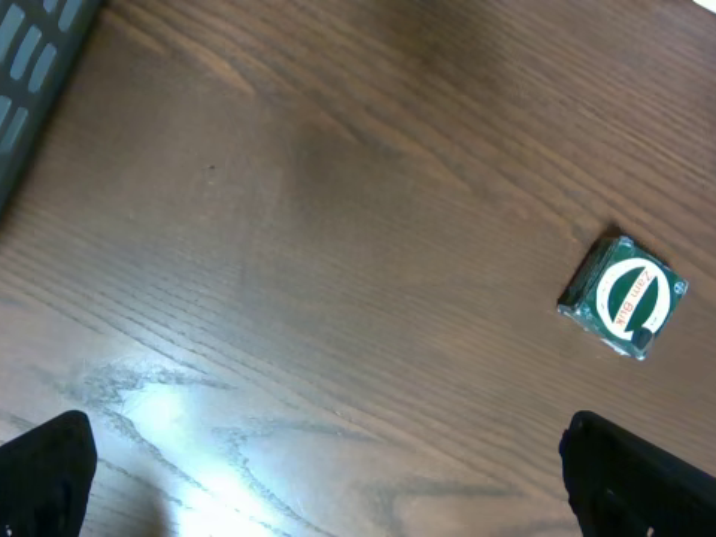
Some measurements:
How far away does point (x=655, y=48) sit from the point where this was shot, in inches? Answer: 14.5 in
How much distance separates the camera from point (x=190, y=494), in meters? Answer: 0.313 m
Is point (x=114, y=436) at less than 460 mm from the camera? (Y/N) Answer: Y
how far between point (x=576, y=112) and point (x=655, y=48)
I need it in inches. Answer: 3.1 in
